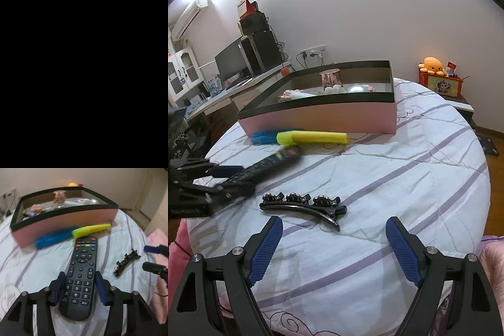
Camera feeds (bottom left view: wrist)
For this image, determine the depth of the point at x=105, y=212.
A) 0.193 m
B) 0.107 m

A

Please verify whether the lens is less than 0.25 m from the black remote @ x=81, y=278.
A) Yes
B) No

A

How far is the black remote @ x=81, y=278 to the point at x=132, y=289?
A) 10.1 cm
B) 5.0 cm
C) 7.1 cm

A

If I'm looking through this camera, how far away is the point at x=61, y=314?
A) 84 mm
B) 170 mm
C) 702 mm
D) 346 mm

A

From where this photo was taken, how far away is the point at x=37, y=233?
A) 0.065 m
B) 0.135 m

B

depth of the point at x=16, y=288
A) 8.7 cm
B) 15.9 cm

A

